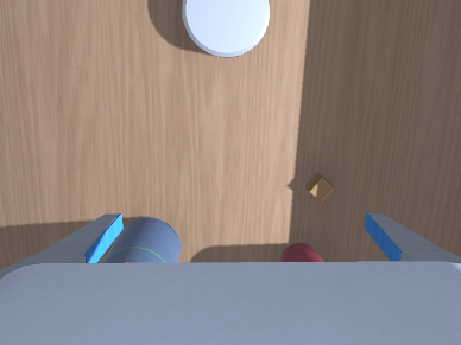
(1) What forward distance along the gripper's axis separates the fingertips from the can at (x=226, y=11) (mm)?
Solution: 226
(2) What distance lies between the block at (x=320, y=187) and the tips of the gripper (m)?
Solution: 0.271
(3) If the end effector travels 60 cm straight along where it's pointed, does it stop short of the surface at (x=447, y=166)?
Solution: No
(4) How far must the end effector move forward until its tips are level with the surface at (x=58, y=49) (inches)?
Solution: 10.0
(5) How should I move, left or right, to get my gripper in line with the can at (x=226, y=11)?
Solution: left
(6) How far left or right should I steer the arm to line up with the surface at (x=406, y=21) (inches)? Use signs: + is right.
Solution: 7.0
